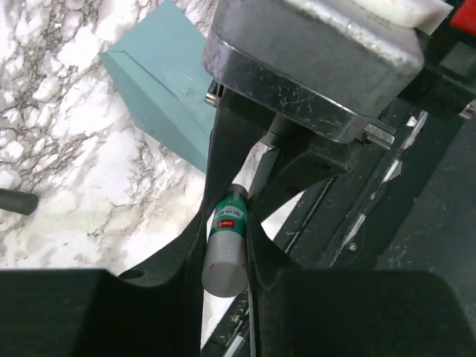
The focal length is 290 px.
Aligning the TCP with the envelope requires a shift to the left.
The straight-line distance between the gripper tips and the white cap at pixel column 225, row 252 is six centimetres.
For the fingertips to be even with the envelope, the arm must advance twenty-eight centimetres.
